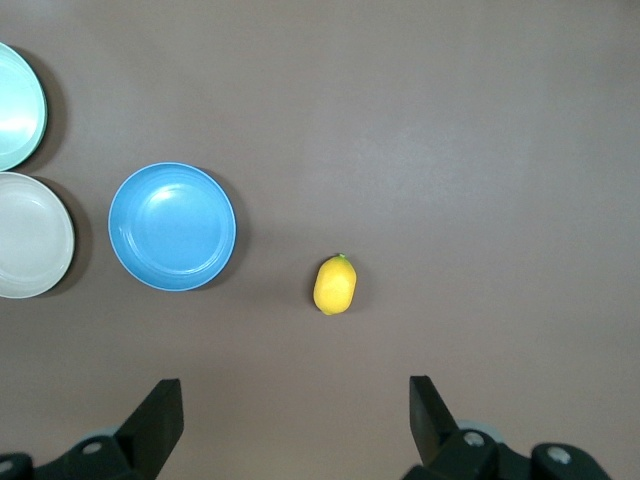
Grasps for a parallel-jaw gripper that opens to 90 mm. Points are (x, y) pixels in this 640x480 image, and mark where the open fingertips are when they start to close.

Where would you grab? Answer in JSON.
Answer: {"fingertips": [[310, 277], [359, 291]]}

